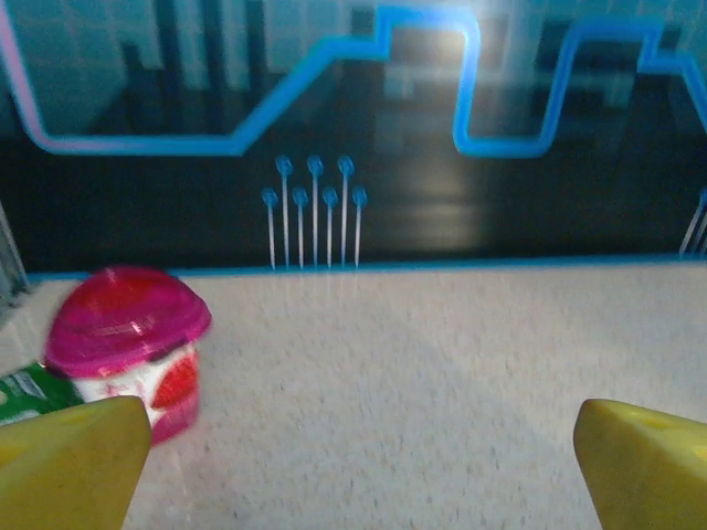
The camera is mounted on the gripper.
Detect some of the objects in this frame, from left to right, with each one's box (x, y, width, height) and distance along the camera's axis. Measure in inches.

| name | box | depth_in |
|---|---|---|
| green snack packet | [0, 362, 84, 64] | 12.4 |
| pink plastic cup | [44, 267, 167, 178] | 10.1 |

